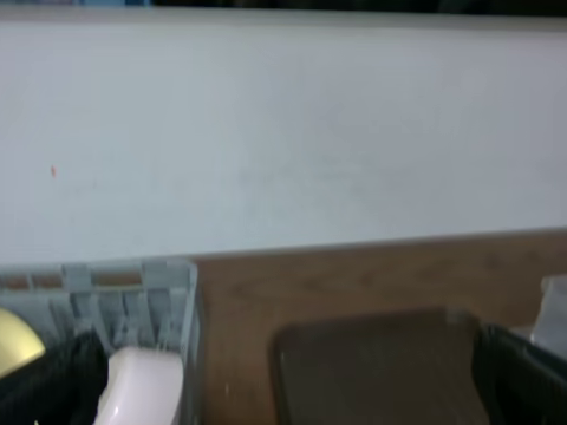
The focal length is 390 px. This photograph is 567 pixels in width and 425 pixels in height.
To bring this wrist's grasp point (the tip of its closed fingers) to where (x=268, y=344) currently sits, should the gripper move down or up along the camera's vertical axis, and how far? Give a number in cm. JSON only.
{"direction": "down", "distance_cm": 13.7}

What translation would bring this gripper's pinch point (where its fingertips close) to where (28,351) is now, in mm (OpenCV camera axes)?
(-232, 93, 251)

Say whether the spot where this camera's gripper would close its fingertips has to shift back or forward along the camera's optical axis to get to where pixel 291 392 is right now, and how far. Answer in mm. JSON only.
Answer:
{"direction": "forward", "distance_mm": 341}

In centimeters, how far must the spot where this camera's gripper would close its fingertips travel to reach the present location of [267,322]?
45.6

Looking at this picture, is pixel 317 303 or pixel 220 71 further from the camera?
pixel 317 303

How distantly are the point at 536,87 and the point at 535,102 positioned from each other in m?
0.02

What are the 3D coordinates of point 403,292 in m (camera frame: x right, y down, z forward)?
(0.188, 0.125, 0.601)

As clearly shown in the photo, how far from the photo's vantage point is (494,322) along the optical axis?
547 millimetres

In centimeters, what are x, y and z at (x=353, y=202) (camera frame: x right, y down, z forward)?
(12.0, -1.7, 66.0)

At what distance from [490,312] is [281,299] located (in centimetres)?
31.2

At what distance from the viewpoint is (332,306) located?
1.863 feet

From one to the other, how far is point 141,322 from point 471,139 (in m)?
0.58

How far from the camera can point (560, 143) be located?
0.67 metres

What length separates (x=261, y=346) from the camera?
0.50 m

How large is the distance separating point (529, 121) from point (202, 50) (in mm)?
539

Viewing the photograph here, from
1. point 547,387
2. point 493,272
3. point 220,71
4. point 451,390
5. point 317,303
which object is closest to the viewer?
point 547,387

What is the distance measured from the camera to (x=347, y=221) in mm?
677

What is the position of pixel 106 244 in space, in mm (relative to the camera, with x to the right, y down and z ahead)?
(-289, 53, 624)

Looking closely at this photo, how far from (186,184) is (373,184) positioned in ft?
1.01

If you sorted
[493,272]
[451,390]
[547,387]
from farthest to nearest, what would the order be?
[493,272]
[451,390]
[547,387]

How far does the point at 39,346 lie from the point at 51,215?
292 mm

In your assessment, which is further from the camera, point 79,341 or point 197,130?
point 197,130

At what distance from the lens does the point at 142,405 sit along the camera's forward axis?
294 mm

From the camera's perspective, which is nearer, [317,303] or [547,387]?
[547,387]

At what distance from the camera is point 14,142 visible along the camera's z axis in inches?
20.70

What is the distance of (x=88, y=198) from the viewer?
58.1 centimetres

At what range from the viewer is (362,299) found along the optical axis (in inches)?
22.97
